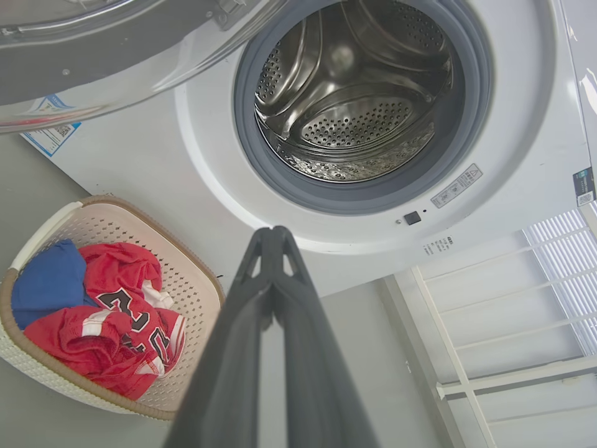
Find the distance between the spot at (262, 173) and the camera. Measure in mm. 496 mm
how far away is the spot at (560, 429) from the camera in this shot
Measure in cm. 136.4 cm
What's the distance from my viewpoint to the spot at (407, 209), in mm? 520 mm
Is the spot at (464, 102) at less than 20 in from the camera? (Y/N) Y
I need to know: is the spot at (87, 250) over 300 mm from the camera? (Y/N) Y
